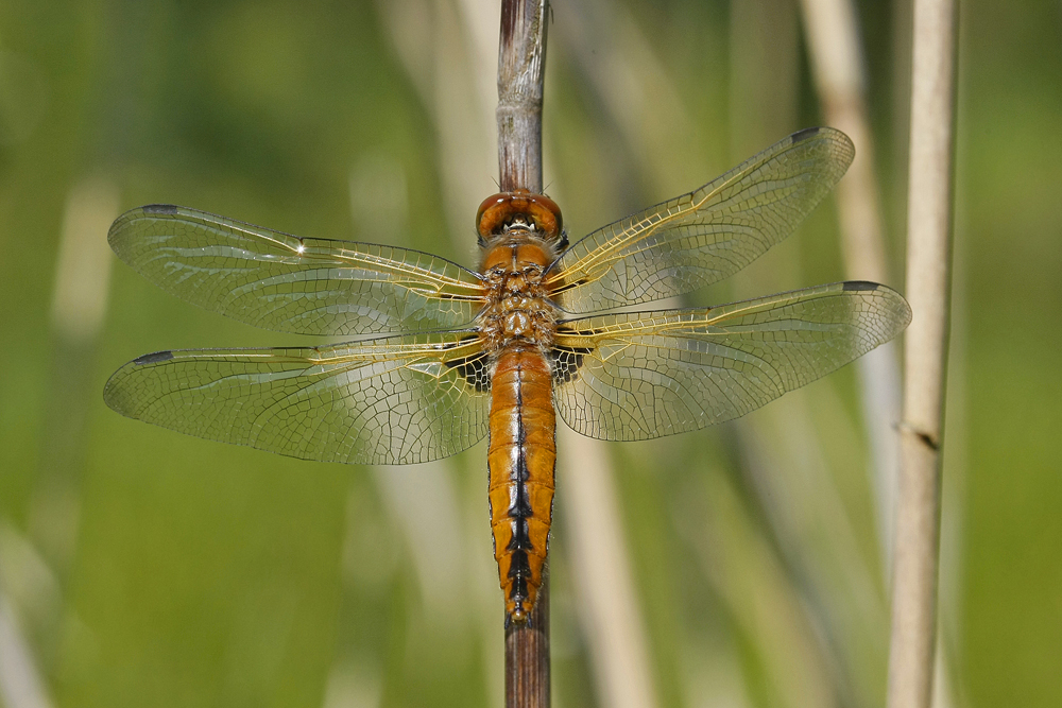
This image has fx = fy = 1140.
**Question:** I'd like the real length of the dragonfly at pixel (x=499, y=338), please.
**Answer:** 75mm

